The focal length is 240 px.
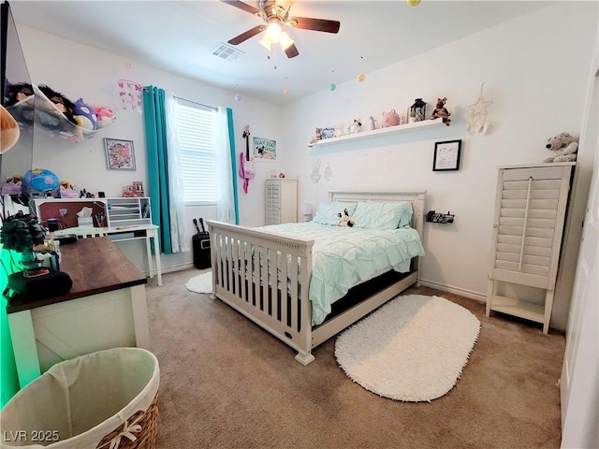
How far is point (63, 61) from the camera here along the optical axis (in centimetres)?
264

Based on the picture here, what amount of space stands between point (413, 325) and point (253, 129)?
150 inches

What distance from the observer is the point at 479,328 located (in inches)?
81.7

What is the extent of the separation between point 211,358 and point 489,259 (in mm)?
2731

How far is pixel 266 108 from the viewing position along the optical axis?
175 inches

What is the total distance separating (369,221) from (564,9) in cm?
240

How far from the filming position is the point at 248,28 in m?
2.40

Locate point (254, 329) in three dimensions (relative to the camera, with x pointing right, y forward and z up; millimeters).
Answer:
(-386, 2076, -895)

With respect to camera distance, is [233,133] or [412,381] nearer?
[412,381]

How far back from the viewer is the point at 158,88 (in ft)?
10.6

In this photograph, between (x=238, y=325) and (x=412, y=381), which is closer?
(x=412, y=381)

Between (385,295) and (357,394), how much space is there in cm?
117

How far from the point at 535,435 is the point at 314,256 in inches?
56.1

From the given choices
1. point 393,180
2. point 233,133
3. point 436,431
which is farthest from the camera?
point 233,133

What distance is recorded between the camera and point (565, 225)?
201 centimetres

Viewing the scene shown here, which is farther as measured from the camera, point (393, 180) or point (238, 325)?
point (393, 180)

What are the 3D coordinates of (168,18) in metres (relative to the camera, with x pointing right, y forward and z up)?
(-1.19, 2.23, 1.89)

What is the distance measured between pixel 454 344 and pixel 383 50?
302 centimetres

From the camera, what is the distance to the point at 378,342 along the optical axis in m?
1.87

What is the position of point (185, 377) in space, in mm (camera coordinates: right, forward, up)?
(-727, 1561, -978)

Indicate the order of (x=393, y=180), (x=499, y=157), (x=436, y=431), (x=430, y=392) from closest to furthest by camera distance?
(x=436, y=431) < (x=430, y=392) < (x=499, y=157) < (x=393, y=180)

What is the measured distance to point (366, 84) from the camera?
3.34m

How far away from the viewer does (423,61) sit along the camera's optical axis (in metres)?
2.82
